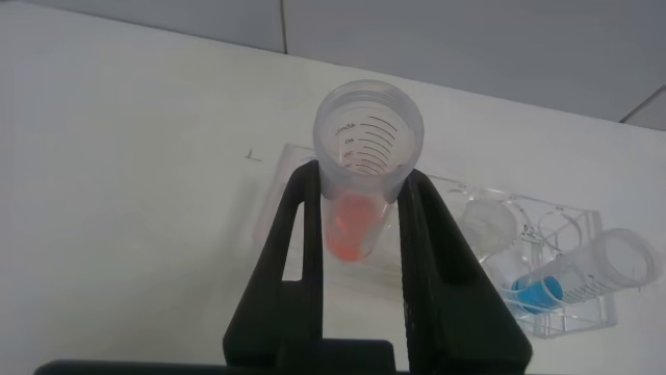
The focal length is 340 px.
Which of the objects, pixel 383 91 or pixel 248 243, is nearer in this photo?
pixel 383 91

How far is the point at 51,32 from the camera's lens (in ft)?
1.32

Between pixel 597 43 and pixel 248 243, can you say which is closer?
pixel 248 243

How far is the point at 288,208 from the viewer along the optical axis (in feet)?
0.34

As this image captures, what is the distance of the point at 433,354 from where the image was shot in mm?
72

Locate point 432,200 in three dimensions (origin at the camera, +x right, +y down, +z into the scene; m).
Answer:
(0.031, 0.003, 0.102)

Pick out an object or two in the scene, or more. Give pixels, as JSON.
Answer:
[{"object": "clear rack", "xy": [557, 224]}]

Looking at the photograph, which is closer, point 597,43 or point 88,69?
point 597,43

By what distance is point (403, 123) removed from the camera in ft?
0.36

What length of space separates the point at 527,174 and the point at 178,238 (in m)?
0.34

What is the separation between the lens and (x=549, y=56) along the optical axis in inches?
13.22

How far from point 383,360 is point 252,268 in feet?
0.78

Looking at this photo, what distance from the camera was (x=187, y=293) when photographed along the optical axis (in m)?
0.27

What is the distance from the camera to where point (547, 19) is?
1.007 feet

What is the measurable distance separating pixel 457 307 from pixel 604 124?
0.43 m

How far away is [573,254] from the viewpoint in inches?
8.00

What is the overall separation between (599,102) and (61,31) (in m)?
0.63

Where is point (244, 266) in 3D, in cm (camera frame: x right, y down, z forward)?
(-7.3, 6.3, 28.4)
